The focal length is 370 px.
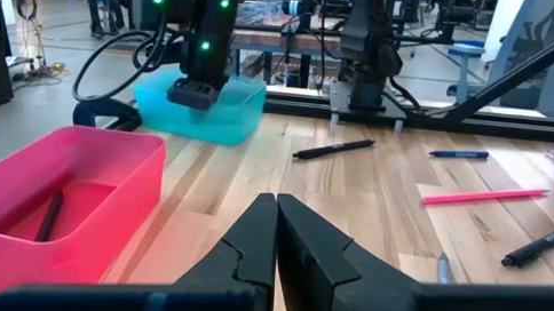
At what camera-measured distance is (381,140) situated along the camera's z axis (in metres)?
0.60

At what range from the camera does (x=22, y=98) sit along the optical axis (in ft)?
10.02

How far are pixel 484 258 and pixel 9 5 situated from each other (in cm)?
452.8

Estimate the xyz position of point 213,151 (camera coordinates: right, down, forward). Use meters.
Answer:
(-0.090, -0.006, 0.518)

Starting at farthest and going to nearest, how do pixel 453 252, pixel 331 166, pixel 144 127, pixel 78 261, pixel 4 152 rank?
pixel 4 152
pixel 144 127
pixel 331 166
pixel 453 252
pixel 78 261

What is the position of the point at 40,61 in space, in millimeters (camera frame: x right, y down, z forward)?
(-2380, -952, 3513)

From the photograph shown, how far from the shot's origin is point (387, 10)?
23.85 inches

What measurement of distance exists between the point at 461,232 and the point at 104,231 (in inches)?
13.44

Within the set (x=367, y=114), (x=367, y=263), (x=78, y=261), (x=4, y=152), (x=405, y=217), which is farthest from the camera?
(x=4, y=152)

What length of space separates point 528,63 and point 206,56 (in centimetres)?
49.1

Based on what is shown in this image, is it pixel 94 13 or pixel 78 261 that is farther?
pixel 94 13

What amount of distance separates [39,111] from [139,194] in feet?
10.13

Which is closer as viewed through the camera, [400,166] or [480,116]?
[400,166]

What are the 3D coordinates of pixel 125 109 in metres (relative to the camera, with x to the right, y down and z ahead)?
(-0.233, -0.071, 0.551)

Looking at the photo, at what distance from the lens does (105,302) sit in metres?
0.03

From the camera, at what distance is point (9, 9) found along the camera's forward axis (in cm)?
347.0

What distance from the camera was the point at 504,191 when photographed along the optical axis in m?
0.48

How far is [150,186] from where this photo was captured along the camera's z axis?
1.188ft

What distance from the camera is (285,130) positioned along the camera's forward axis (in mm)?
608

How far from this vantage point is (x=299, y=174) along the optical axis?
478 millimetres

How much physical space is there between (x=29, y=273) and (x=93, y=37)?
566.5cm

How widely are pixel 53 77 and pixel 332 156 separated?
13.107 feet
